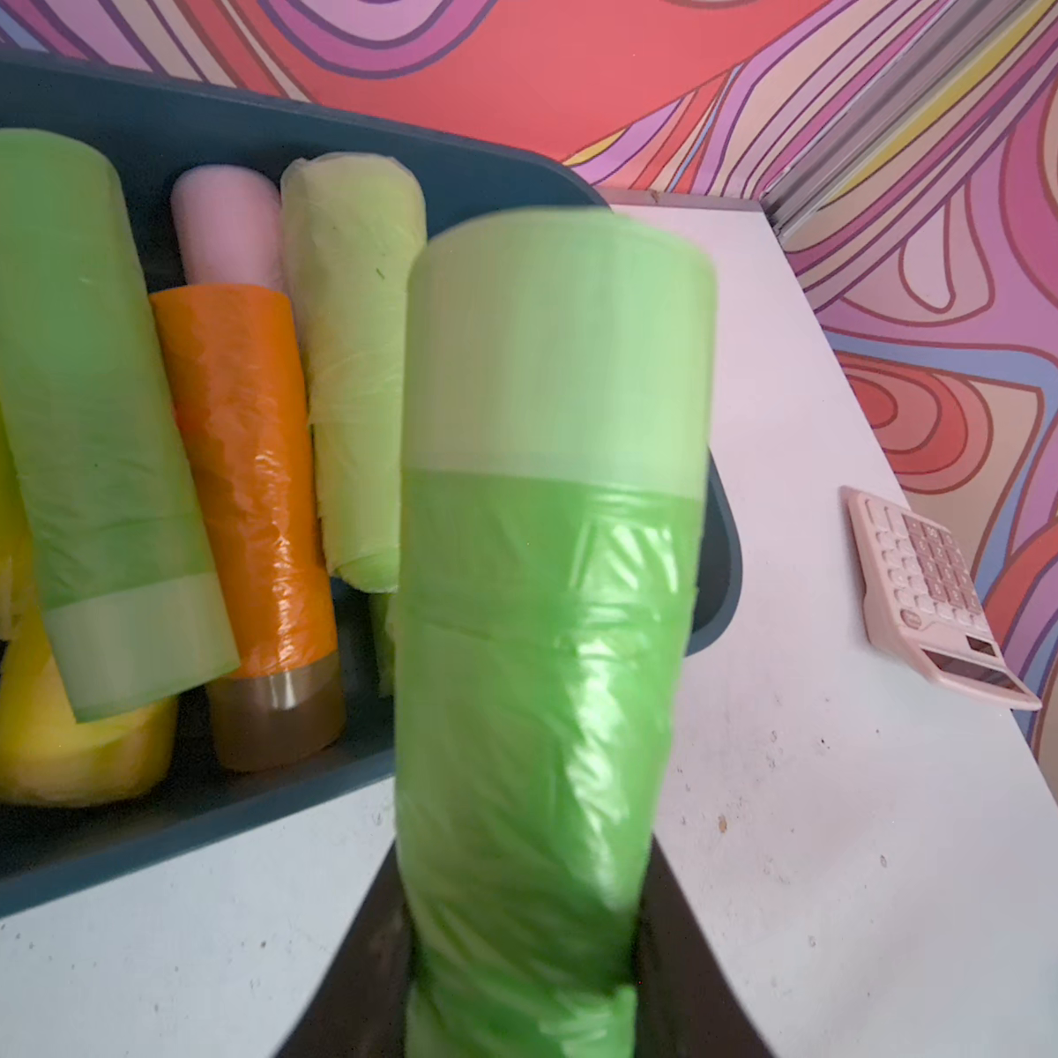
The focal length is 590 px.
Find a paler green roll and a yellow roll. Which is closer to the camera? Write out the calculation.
Paler green roll: pixel (557, 302), depth: about 6.4 cm
Yellow roll: pixel (52, 762), depth: about 17.3 cm
Comparison: 6.4 < 17.3
Closer: paler green roll
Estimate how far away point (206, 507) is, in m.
0.192
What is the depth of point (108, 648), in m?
0.155
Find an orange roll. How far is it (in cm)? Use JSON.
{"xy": [228, 332], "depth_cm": 19.0}
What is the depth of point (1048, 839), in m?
0.429
